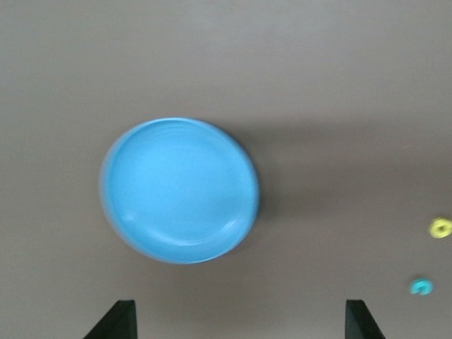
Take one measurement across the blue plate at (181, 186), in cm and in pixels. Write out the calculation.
Real size ≈ 19.6 cm
Opposite edges: (179, 118), (179, 263)
Size in pixels = 263 − 118 = 145 px
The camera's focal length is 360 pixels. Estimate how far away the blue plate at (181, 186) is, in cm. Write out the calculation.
Distance from the camera = focal length × real size ÷ size in pixels = 360 × 19.6 ÷ 145 = 48.7 cm
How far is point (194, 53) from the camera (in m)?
0.430
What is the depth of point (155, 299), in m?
0.530
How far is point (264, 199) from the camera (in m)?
0.481
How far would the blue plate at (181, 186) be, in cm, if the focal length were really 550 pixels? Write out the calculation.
Distance from the camera = focal length × real size ÷ size in pixels = 550 × 19.6 ÷ 145 = 74.3 cm
